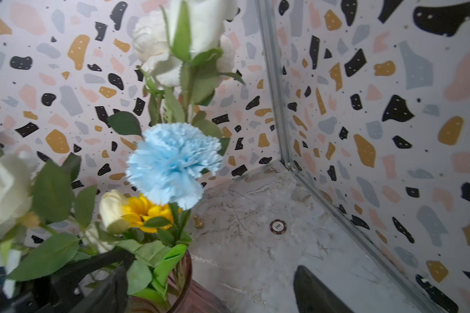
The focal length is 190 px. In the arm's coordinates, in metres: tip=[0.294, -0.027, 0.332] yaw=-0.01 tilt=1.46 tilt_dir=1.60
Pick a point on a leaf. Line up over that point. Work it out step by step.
Leaf: at (50, 256)
Spot straight below the gripper: below the picture
Gap right in the picture: about -0.161 m
Gap up in the picture: about 0.050 m
Picture right, in the arm's axes = (cos(yaw), sin(yaw)) = (cos(-0.01), sin(-0.01)) = (1.000, -0.010)
Picture up, in the arm's axes = (-sin(yaw), cos(yaw)) = (0.010, 1.000)
Move = gap right * picture right + gap up * picture up = -0.161 * (1.000, -0.010) + 0.050 * (0.010, 1.000) = (-0.161, 0.052) m
Target = tip + move = (0.294, -0.027) + (-0.161, 0.052) = (0.133, 0.025) m
Length of the move = sqrt((-0.161)^2 + 0.052^2) = 0.169 m
Lined up to begin with (within 0.02 m)? 0.169 >= 0.02, so no
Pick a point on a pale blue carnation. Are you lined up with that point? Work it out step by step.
Pale blue carnation: at (168, 160)
Spot straight below the gripper: below the picture
Gap right in the picture: about -0.023 m
Gap up in the picture: about 0.068 m
Picture right, in the arm's axes = (cos(yaw), sin(yaw)) = (cos(-0.01), sin(-0.01)) = (1.000, -0.010)
Picture up, in the arm's axes = (-sin(yaw), cos(yaw)) = (0.010, 1.000)
Move = gap right * picture right + gap up * picture up = -0.023 * (1.000, -0.010) + 0.068 * (0.010, 1.000) = (-0.022, 0.068) m
Target = tip + move = (0.294, -0.027) + (-0.022, 0.068) = (0.272, 0.041) m
Length of the move = sqrt((-0.022)^2 + 0.068^2) = 0.071 m
Lined up (within 0.02 m)? 0.071 >= 0.02, so no
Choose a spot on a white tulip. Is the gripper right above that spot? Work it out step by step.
White tulip: at (116, 225)
Spot straight below the gripper: below the picture
Gap right in the picture: about -0.113 m
Gap up in the picture: about 0.081 m
Picture right, in the arm's axes = (cos(yaw), sin(yaw)) = (cos(-0.01), sin(-0.01)) = (1.000, -0.010)
Picture up, in the arm's axes = (-sin(yaw), cos(yaw)) = (0.010, 1.000)
Move = gap right * picture right + gap up * picture up = -0.113 * (1.000, -0.010) + 0.081 * (0.010, 1.000) = (-0.112, 0.082) m
Target = tip + move = (0.294, -0.027) + (-0.112, 0.082) = (0.182, 0.055) m
Length of the move = sqrt((-0.112)^2 + 0.082^2) = 0.139 m
Lined up (within 0.02 m)? 0.139 >= 0.02, so no
